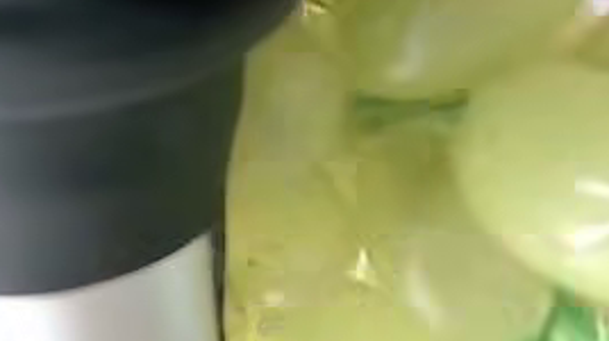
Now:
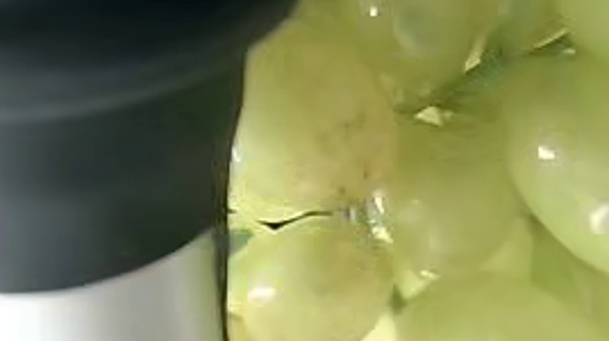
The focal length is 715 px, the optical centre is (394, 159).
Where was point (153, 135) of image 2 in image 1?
on the gripper
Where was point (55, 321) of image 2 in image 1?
on the gripper
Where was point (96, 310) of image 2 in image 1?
on the gripper
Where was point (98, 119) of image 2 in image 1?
on the gripper
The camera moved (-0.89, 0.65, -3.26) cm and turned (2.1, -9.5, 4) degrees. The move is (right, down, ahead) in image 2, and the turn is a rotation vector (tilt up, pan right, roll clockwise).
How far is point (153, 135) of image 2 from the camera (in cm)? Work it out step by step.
Match in image 1: it moves with the camera, so can't triangulate
Depth by eye ≈ 5.9 cm
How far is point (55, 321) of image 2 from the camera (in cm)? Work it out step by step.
Match in image 1: it moves with the camera, so can't triangulate
Depth by eye ≈ 6.5 cm
